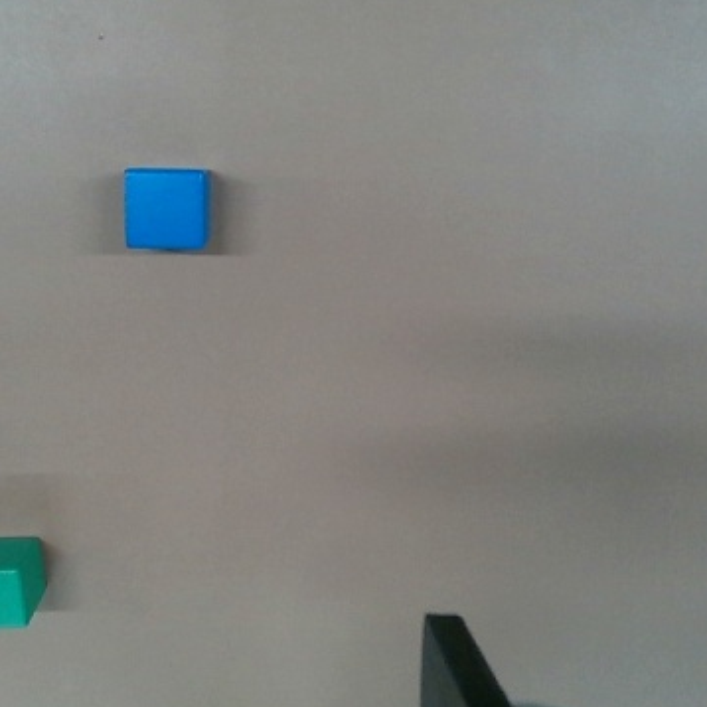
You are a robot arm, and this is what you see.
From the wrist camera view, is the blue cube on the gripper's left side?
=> yep
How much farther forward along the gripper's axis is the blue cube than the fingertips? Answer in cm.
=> 33.5
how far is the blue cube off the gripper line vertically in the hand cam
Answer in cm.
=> up 11.3
